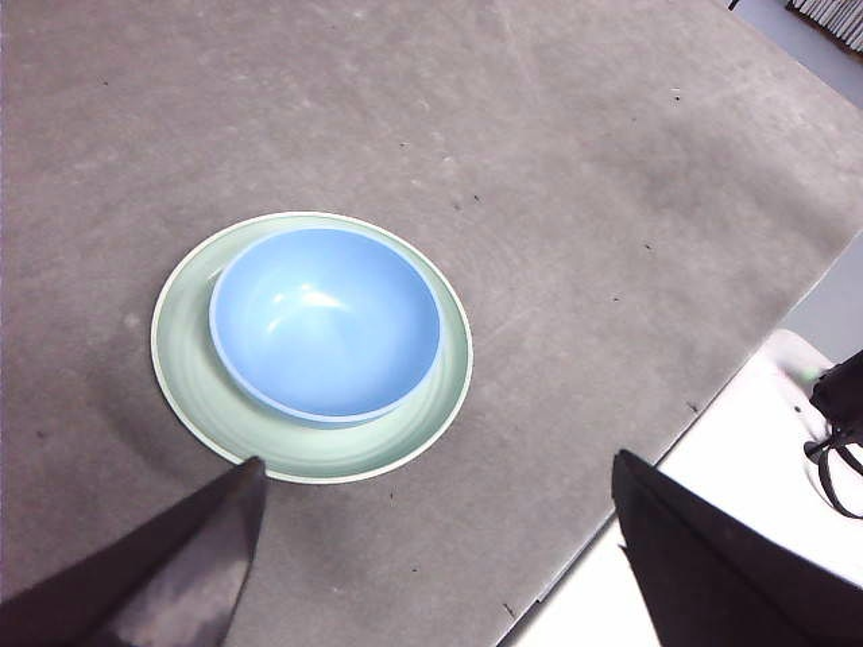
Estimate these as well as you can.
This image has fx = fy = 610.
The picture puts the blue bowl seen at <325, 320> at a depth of 42 cm.
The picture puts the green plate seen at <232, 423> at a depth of 36 cm.
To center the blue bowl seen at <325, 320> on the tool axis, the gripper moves 8 cm to the left and 7 cm down.
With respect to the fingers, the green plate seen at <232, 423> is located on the left.
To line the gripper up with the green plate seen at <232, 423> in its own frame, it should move 12 cm to the left and 11 cm down.
